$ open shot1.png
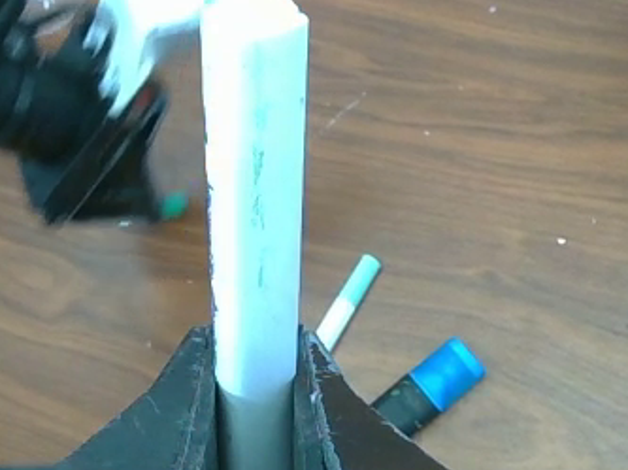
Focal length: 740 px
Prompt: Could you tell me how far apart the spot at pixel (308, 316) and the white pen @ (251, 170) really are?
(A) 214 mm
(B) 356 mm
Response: B

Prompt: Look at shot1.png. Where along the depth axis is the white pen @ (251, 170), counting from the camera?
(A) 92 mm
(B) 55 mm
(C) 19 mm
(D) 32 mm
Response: A

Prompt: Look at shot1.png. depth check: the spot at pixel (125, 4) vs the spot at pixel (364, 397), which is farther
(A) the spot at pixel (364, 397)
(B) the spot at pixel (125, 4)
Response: A

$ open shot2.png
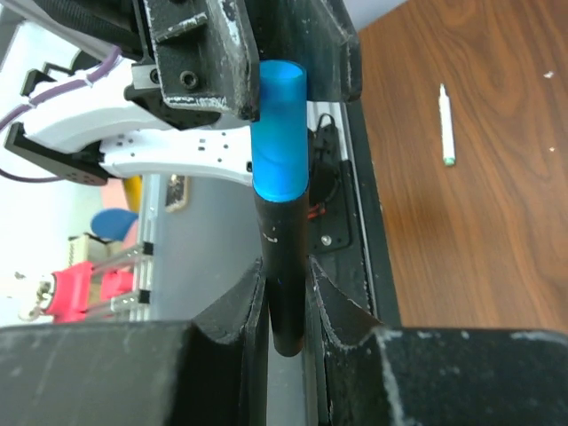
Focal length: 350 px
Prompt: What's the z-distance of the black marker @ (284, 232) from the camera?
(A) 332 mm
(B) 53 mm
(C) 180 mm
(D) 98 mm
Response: D

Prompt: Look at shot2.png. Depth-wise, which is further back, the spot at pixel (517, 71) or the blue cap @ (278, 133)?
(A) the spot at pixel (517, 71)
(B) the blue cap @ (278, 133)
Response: A

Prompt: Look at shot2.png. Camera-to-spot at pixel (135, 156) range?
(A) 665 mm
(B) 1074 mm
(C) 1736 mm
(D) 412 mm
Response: D

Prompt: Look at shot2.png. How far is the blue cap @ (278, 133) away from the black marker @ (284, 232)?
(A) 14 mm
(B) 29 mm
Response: B

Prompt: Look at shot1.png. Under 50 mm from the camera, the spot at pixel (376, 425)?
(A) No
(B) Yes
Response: A

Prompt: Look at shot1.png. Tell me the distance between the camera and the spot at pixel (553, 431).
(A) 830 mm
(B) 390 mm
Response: B

